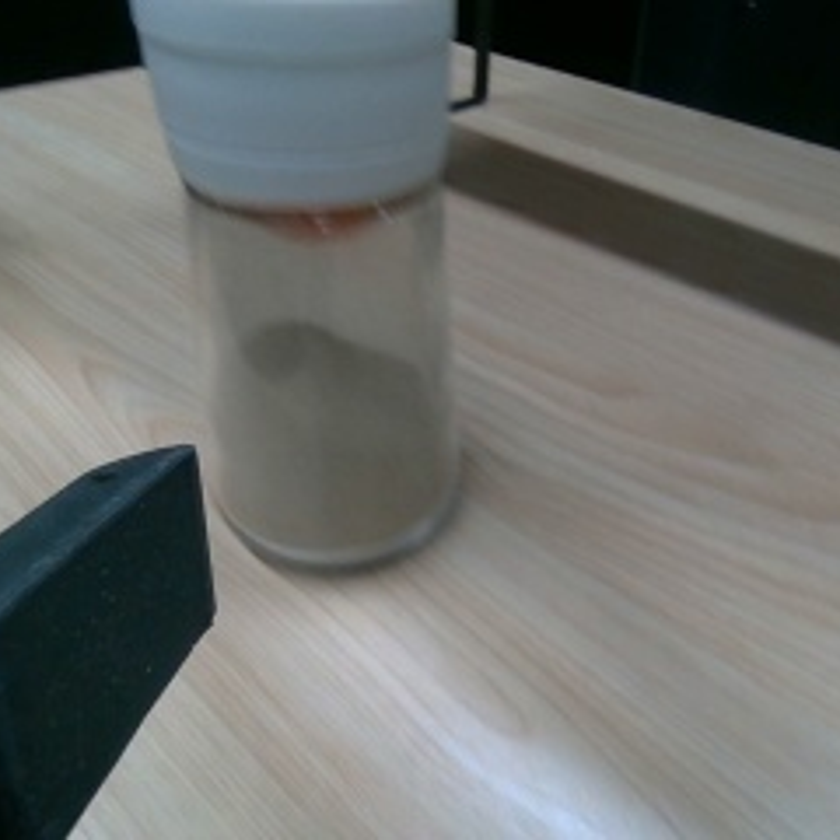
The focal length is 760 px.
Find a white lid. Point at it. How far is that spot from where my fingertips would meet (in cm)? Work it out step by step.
Where the fingertips would meet: at (563, 464), depth ≈ 11.2 cm
White lid: at (299, 82), depth ≈ 13.7 cm
Ahead = object depth - fingertip depth = 13.7 - 11.2 = 2.5 cm
Right of the fingertips ≈ -4.6 cm
Down from the fingertips ≈ -6.7 cm
Distance = √(ahead² + right² + down²) = √(2.5² + (-4.6)² + (-6.7)²) = 8.5 cm
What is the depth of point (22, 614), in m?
0.059
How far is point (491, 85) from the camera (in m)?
0.567
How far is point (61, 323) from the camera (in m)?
0.291
